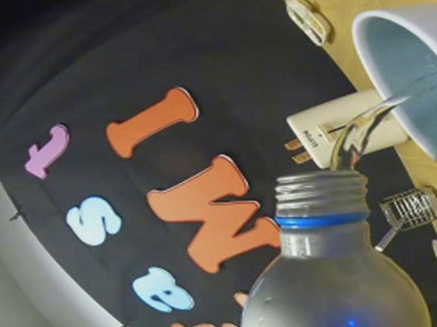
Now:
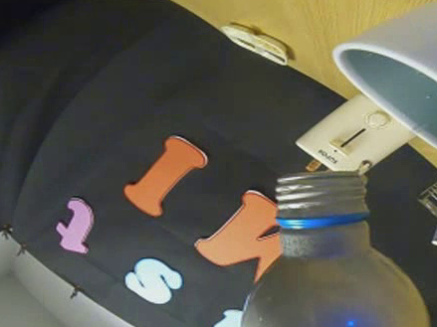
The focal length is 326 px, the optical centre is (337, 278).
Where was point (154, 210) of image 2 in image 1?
[125, 152]
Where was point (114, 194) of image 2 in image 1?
[97, 129]
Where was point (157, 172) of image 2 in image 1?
[146, 117]
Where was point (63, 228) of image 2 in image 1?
[35, 150]
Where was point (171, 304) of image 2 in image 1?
[101, 248]
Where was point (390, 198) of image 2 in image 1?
hidden
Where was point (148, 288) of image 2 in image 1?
[86, 227]
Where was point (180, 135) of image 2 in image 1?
[185, 88]
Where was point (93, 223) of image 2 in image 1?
[63, 151]
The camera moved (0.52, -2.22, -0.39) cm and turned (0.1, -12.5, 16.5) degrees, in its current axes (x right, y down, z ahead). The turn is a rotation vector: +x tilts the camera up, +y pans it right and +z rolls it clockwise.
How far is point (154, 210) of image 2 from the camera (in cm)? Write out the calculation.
Same point in image 1: (125, 152)
Lens distortion: too large to triangulate
Depth: about 83.7 cm
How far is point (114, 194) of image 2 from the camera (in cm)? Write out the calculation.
Same point in image 1: (97, 129)
Lens distortion: too large to triangulate
Depth: about 78.4 cm
